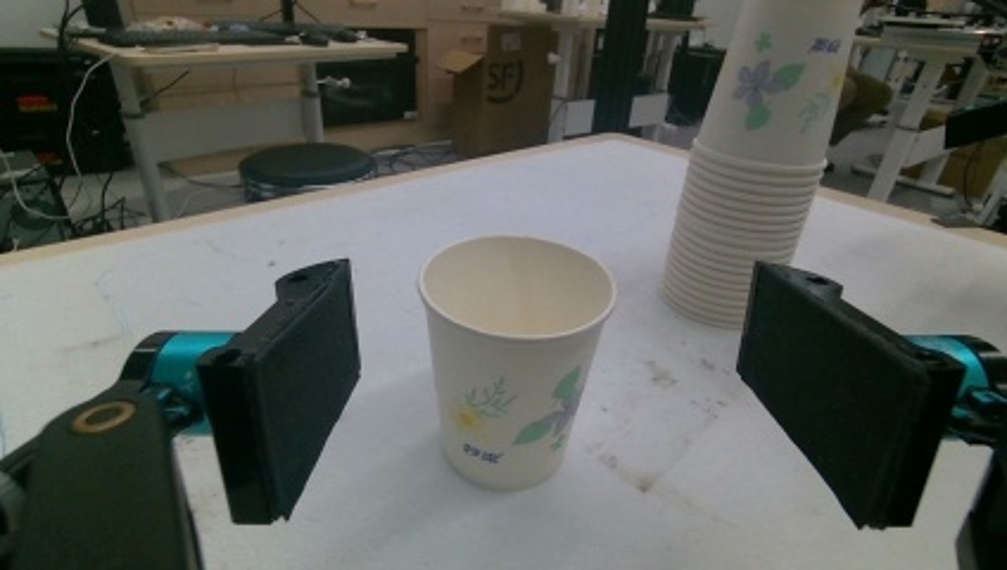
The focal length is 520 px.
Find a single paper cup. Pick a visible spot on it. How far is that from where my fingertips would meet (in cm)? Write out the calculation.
Where the fingertips would meet: pixel (547, 319), depth ≈ 11.4 cm
Single paper cup: pixel (516, 357), depth ≈ 15.6 cm
Ahead = object depth - fingertip depth = 15.6 - 11.4 = 4.2 cm
Right of the fingertips ≈ -0.6 cm
Down from the fingertips ≈ 1.4 cm
Straight-line distance = sqrt(ahead^2 + right^2 + down^2) = sqrt(4.2^2 + (-0.6)^2 + 1.4^2) = 4.5 cm
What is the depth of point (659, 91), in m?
2.717
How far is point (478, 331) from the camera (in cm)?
15.3
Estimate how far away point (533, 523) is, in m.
0.190
